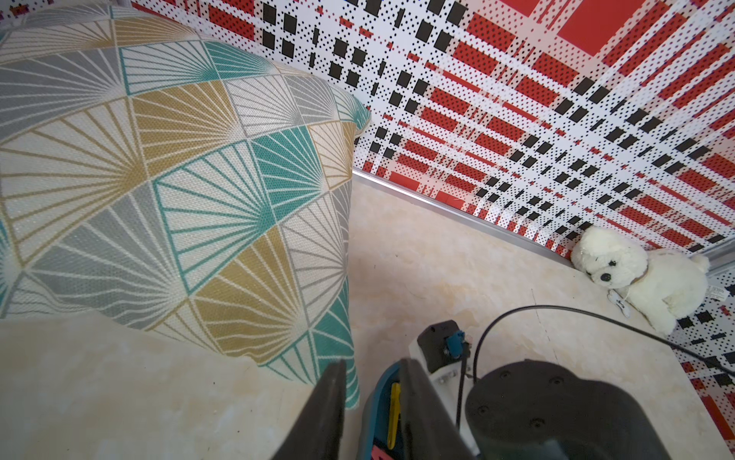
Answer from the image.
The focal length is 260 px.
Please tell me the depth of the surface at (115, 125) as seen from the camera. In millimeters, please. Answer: ~174 mm
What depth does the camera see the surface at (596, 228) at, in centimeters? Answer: ~57.0 cm
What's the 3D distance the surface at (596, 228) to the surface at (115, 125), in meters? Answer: ~0.783 m
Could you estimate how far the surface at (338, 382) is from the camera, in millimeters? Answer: ~85 mm
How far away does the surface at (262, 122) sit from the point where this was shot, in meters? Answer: ~0.236 m
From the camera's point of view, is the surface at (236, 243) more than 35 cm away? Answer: No
